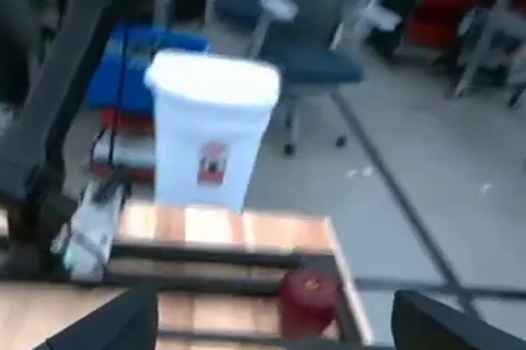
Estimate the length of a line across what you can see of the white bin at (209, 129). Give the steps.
Real size ~ 38.3 cm
Edge pixels: (153, 123), (261, 139)
Size in the image = sqrt((261 - 153)**2 + (139 - 123)**2) = 109 px
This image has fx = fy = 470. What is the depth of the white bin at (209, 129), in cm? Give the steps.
Distance = focal length * real size / size in the image = 470 * 38.3 / 109 = 165.1 cm
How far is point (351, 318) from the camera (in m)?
0.559
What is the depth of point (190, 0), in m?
3.025
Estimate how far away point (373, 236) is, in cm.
206.2
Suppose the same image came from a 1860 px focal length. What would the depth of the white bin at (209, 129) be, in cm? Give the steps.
Distance = focal length * real size / size in the image = 1860 * 38.3 / 109 = 653.6 cm
